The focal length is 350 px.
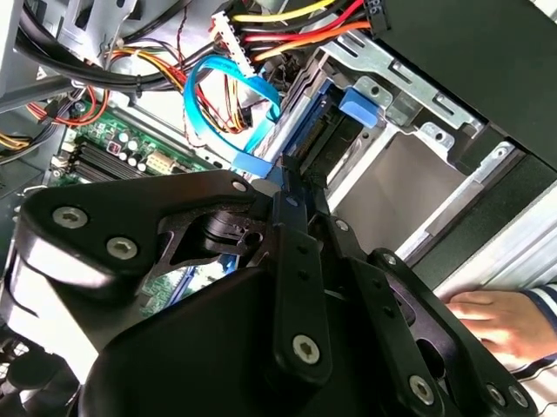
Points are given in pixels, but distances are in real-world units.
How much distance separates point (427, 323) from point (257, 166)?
88 millimetres

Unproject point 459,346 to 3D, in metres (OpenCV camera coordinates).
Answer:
(0.049, 0.038, 0.092)

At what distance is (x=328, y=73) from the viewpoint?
15.7 centimetres

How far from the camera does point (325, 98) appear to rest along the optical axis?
0.510 ft

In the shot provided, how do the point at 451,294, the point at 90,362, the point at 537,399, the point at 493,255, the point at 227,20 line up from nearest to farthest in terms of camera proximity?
1. the point at 90,362
2. the point at 227,20
3. the point at 493,255
4. the point at 451,294
5. the point at 537,399

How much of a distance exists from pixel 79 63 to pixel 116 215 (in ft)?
0.62

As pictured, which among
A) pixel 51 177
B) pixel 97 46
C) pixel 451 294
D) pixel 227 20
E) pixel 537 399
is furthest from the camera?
pixel 537 399

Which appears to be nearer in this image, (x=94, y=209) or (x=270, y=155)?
(x=94, y=209)

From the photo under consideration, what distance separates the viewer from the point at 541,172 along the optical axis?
14.1 cm

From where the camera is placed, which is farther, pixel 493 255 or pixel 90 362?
pixel 493 255

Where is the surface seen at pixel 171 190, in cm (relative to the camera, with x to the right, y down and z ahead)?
(-2.9, -0.4, 9.4)

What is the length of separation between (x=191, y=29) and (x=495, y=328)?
40.7 cm

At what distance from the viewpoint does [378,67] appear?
130mm

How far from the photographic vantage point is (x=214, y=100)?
11.03 inches

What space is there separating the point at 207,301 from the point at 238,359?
14 mm

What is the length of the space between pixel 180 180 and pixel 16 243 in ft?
0.14

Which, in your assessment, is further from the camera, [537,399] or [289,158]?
[537,399]

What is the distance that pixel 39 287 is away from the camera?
66mm

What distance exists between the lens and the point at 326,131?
0.16 meters

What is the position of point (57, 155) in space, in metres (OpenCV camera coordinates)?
(-0.195, -0.046, 0.302)

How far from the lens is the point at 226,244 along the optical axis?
4.35 inches

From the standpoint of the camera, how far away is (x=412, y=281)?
4.45 inches

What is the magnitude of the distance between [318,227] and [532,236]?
336 mm
